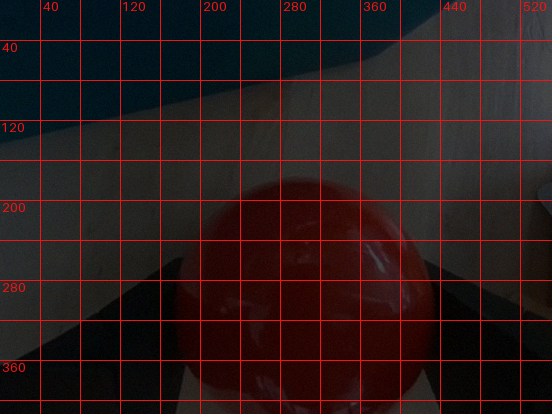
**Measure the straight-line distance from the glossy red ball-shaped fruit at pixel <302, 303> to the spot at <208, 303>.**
1.7cm

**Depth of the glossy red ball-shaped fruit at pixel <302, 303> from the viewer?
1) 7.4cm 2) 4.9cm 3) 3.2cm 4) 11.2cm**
1)

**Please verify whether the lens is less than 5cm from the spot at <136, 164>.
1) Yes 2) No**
2)

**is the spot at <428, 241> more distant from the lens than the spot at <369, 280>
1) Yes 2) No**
1)

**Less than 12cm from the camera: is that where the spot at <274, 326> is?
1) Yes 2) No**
1)

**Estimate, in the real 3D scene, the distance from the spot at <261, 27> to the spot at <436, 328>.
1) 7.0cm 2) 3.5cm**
1)

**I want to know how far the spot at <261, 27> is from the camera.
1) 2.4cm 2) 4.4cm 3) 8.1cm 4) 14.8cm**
3)

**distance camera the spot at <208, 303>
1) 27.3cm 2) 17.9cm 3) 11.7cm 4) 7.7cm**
4)

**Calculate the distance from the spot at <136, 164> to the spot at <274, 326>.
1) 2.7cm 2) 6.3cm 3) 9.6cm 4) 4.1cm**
2)

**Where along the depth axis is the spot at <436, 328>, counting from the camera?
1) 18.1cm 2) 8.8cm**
2)

